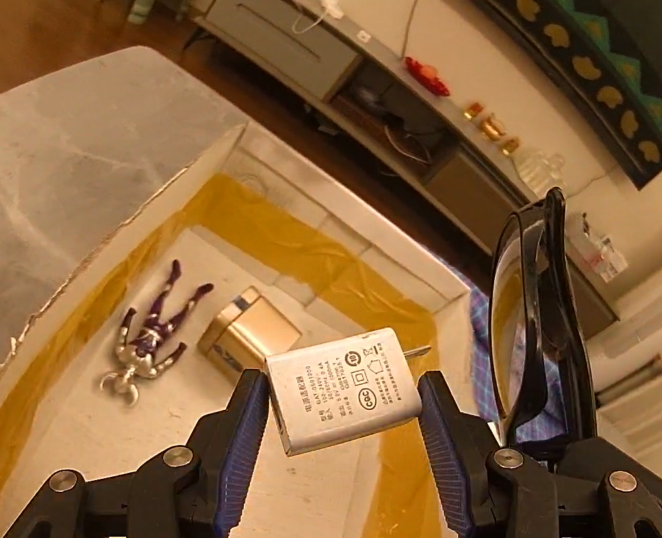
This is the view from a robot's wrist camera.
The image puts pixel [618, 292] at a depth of 1.82 m.
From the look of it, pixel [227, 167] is 0.29 m from the camera.
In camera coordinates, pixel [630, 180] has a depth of 1.52 m.
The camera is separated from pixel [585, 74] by 1.25 m.
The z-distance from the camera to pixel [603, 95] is 1.27 m.
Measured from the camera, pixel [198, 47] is 1.53 m away.
